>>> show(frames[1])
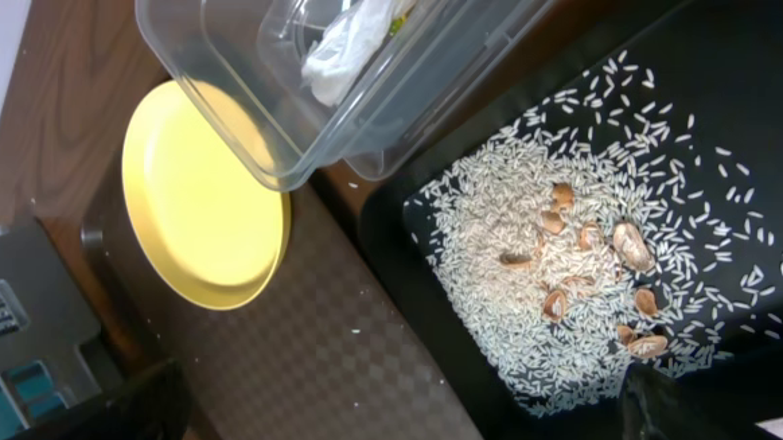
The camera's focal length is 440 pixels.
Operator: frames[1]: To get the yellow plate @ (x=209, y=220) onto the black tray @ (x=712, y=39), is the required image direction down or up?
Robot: Up
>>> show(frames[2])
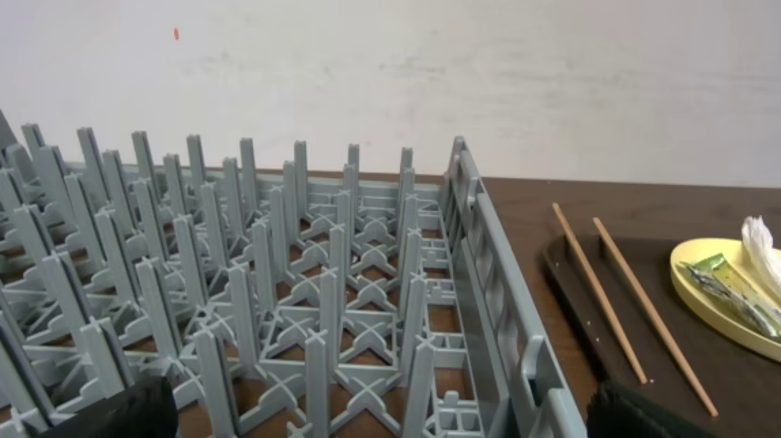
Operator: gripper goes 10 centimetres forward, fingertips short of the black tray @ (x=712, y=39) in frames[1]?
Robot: Yes
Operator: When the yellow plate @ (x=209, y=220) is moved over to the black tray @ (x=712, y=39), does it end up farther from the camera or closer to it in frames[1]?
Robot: Closer
